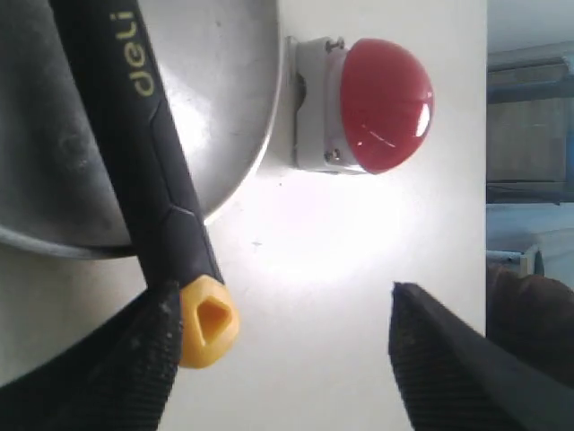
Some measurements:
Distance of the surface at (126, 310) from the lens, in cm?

10

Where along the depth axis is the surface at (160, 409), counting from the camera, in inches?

4

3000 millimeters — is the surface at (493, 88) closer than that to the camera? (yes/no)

Yes.

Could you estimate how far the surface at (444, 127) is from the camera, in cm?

61

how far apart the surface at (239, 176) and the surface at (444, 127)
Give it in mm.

463

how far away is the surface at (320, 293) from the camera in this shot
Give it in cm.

33

